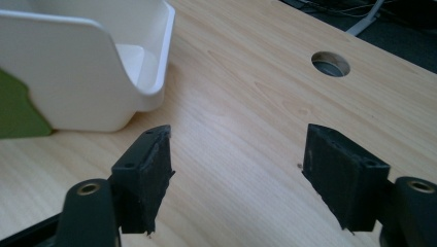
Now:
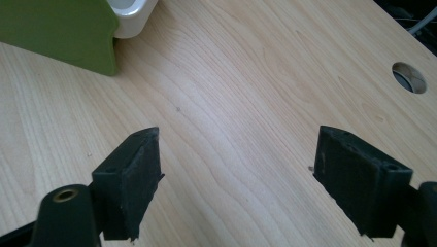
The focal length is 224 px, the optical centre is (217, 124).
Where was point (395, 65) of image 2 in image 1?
[316, 55]
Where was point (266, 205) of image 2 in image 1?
[182, 233]
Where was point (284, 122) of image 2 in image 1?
[199, 142]
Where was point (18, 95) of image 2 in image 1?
out of view
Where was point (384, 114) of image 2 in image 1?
[308, 106]
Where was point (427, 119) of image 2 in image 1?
[354, 99]
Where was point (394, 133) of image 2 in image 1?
[320, 121]
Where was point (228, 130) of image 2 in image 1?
hidden
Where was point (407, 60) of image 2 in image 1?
[326, 48]
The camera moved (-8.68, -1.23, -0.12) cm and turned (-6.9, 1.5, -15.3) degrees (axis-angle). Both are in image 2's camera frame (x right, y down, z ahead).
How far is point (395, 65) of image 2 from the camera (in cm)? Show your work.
Match in image 1: (316, 55)
Lens distortion: small
With the camera's turn undone = (316, 55) rotated by (6.9, -1.5, 15.3) degrees = (331, 55)
Parallax in x = 331 - 395 = -64 px
Pixels from centre = 331 - 217 = 114 px
Depth = (focal length * move right - pixels from centre * move ahead) / parallax = (224 * (-8.68) - 114 * (-0.12)) / (-64) = (-1944.32 - (-13.68)) / (-64) = -1930.64 / (-64) = 30.2 cm
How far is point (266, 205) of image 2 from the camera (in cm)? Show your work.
Match in image 1: (182, 233)
Lens distortion: small
With the camera's turn undone = (182, 233) rotated by (6.9, -1.5, 15.3) degrees = (155, 189)
Parallax in x = 155 - 266 = -111 px
Pixels from centre = 155 - 217 = -62 px
Depth = (focal length * move right - pixels from centre * move ahead) / parallax = (224 * (-8.68) - (-62) * (-0.12)) / (-111) = (-1944.32 - 7.44) / (-111) = -1951.76 / (-111) = 17.6 cm
